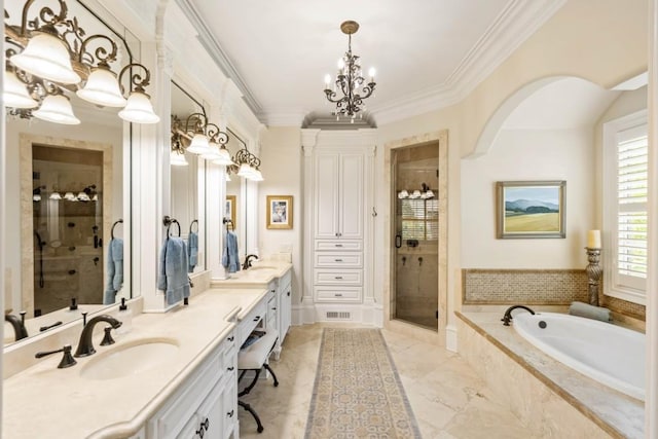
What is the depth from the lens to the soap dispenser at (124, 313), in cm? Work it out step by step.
Edges: (124, 297), (123, 334)
True size across the line of sight ≈ 19.0 cm
Size in the image = sqrt((124 - 123)^2 + (334 - 297)^2) = 37 px
Focal length ≈ 310 px
Distance = focal length * true size / size in the image = 310 * 19.0 / 37 = 159.2 cm
